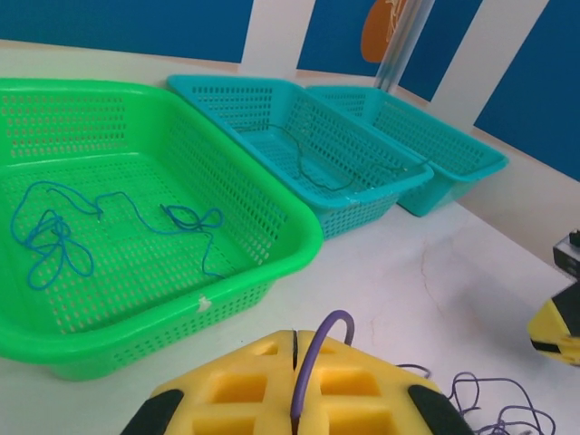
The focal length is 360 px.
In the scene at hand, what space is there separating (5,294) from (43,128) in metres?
0.28

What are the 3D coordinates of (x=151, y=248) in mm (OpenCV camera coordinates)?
(-148, 34, 379)

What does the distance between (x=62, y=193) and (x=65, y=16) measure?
0.22m

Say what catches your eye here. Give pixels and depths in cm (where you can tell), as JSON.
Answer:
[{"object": "purple cable", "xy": [314, 350]}, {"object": "green basket", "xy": [299, 263], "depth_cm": 28.9}, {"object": "blue cable", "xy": [54, 237]}]

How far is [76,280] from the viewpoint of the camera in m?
0.32

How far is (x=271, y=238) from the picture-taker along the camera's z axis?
37.3 cm

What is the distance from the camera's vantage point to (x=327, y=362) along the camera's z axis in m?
0.07

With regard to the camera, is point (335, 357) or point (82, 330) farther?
point (82, 330)

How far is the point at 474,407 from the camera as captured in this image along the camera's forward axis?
33.8 centimetres

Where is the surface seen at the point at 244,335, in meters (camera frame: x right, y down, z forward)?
(-0.043, 0.111, 0.332)

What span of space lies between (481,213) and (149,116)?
0.66 metres

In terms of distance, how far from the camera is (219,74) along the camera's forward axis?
1.952ft

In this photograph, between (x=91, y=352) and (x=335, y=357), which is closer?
(x=335, y=357)

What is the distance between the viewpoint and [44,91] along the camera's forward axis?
0.41 metres

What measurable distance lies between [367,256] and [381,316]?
99mm

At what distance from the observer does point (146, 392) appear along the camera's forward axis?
0.27 meters

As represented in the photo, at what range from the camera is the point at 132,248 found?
1.217 feet

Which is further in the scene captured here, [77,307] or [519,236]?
[519,236]
